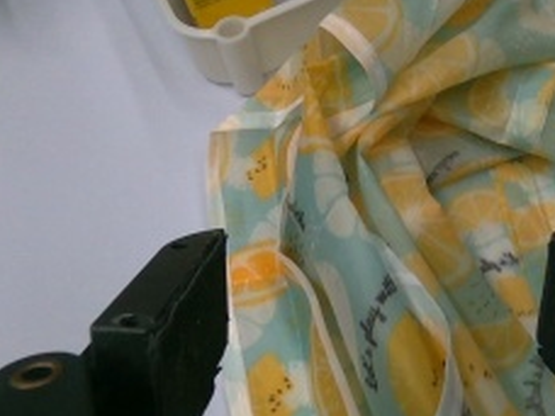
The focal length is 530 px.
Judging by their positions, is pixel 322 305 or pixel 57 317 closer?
pixel 322 305

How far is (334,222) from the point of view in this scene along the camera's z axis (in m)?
0.158

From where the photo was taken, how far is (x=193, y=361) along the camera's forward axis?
0.080 m

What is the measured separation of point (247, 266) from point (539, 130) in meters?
0.131

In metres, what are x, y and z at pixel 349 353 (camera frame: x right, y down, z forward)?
(0.022, 0.044, 0.157)

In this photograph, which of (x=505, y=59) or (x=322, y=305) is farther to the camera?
(x=505, y=59)

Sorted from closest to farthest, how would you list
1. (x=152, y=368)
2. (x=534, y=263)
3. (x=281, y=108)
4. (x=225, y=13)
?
1. (x=152, y=368)
2. (x=534, y=263)
3. (x=281, y=108)
4. (x=225, y=13)

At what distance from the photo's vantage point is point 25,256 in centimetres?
24.7

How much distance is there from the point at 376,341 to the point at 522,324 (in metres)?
0.072

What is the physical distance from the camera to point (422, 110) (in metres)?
0.212

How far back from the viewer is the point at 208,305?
88mm

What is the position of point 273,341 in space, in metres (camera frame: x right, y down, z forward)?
(-0.001, 0.050, 0.197)

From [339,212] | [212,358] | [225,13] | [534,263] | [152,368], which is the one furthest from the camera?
[225,13]

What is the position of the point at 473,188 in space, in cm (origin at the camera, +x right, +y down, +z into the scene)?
(8.3, -0.8, 21.7)

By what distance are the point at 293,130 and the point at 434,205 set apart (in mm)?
80

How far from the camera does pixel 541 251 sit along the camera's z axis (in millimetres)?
198

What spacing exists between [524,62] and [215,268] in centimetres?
18.0

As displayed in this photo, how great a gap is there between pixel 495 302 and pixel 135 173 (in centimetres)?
17.4

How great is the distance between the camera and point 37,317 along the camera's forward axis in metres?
0.229

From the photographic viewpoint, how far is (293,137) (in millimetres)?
220

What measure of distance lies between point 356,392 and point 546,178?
12.7 cm

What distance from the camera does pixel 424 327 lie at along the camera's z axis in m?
0.142
